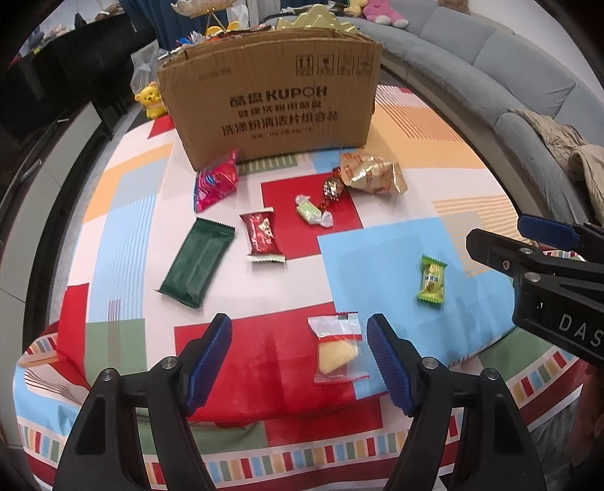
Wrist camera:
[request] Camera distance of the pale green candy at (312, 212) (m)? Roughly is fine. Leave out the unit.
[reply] 0.23
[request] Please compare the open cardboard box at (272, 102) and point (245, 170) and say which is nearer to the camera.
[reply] open cardboard box at (272, 102)
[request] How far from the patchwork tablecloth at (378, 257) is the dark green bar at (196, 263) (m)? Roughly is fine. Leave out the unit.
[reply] 0.17
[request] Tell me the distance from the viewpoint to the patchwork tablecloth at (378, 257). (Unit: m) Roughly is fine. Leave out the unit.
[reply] 0.21
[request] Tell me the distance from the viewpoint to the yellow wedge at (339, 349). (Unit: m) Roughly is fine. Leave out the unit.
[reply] 0.17
